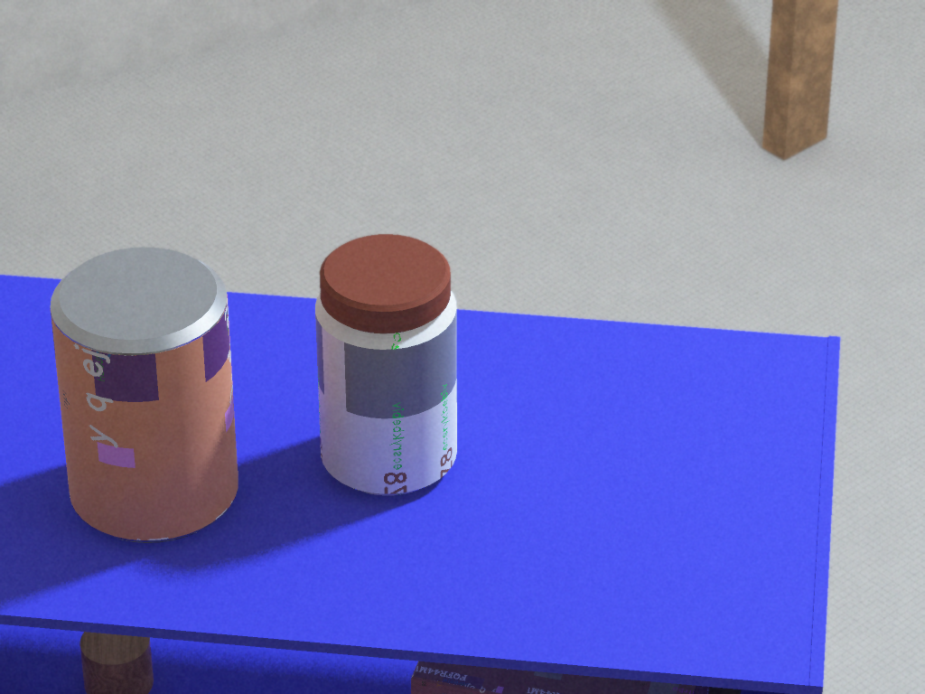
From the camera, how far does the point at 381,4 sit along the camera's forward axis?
14.348 feet

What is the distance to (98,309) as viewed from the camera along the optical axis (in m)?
1.256

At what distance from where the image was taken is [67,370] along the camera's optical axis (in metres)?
1.261

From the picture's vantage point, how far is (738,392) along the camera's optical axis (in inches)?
54.68

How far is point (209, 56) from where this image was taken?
14.051 ft

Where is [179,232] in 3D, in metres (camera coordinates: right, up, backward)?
(-0.369, 0.149, -3.936)

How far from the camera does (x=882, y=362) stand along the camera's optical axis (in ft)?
12.176

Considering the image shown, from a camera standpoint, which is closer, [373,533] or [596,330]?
[373,533]

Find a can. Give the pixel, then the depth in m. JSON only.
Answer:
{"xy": [145, 393], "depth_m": 1.251}

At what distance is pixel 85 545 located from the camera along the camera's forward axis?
1304 mm

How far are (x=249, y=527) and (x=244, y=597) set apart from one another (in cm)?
4.6

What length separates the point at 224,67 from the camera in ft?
13.975

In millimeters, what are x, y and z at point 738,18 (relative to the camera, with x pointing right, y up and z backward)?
(399, 475, -4363)

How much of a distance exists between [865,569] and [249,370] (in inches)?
82.37

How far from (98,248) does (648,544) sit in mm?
2670

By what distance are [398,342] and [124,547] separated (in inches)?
5.95

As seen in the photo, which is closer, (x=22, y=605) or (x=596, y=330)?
(x=22, y=605)

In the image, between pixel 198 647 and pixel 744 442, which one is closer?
pixel 744 442
